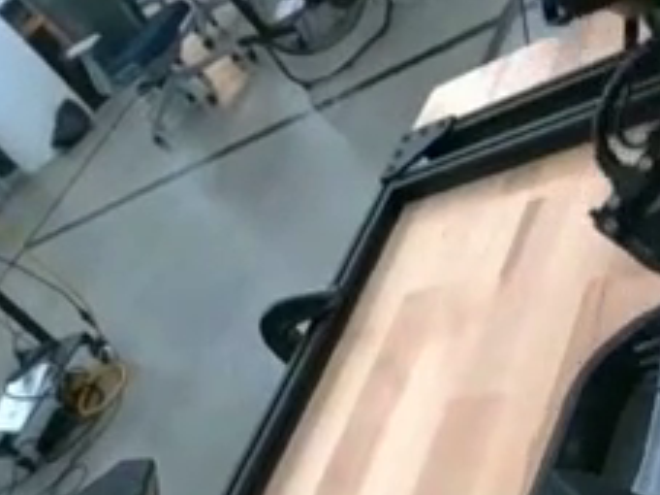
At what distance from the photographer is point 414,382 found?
0.628 meters

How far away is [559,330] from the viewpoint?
573 mm

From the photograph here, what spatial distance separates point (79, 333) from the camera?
3508 mm

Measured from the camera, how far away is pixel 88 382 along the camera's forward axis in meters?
3.316

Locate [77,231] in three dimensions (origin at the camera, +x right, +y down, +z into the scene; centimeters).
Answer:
(-137.2, -8.2, 502.3)

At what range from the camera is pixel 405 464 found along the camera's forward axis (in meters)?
0.574

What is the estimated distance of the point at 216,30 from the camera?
4782 mm

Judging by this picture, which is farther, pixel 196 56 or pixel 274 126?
pixel 196 56

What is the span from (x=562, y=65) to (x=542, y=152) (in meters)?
0.118

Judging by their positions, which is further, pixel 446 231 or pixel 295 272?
pixel 295 272

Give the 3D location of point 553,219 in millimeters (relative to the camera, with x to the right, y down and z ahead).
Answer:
(151, -17, 659)

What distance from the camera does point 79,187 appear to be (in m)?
5.426

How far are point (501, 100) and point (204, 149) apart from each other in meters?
3.899

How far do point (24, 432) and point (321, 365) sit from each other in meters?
2.772

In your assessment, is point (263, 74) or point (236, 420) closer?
point (236, 420)

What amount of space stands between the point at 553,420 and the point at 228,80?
4454mm

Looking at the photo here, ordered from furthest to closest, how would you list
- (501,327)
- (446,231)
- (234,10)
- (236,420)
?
(234,10)
(236,420)
(446,231)
(501,327)

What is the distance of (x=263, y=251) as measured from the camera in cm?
333.8

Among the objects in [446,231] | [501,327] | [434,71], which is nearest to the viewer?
[501,327]

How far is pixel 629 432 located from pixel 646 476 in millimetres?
35

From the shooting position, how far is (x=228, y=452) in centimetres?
254.0

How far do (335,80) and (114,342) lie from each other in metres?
1.439

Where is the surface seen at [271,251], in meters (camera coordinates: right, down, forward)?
(-0.210, 0.020, 3.281)
